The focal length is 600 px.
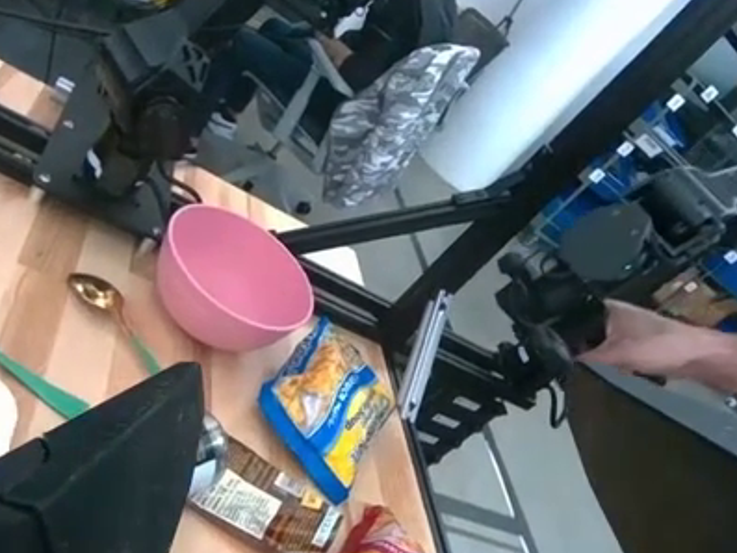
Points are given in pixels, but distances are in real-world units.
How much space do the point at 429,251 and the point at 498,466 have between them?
5.722 ft

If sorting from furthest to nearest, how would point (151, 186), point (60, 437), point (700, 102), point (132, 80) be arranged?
1. point (700, 102)
2. point (151, 186)
3. point (132, 80)
4. point (60, 437)

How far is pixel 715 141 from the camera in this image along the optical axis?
15.480 feet

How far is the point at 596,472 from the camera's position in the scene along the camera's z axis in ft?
0.321

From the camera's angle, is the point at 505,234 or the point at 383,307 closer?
the point at 505,234

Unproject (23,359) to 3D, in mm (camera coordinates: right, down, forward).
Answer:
(-241, 58, 404)

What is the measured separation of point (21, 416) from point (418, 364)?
0.424 meters

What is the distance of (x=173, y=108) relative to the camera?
0.499m

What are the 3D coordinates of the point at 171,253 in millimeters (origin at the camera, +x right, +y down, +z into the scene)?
(-160, -19, 481)

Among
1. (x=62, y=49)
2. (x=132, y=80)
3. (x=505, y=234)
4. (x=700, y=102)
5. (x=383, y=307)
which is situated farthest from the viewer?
(x=700, y=102)

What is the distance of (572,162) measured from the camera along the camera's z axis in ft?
2.051

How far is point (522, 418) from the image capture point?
2.935 meters

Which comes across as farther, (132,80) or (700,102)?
(700,102)

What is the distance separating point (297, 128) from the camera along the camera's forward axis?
2355mm

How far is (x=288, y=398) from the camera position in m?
0.509

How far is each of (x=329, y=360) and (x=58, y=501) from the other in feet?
1.632

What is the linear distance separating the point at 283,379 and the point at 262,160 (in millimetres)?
2335

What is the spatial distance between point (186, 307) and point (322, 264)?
31.4 cm

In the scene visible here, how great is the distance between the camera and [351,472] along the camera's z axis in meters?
0.514

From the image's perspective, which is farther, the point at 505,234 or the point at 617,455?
the point at 505,234

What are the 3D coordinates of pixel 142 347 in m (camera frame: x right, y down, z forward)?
(-0.187, 0.059, 0.484)

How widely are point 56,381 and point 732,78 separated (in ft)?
17.287

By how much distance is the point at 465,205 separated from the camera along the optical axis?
64.3 cm
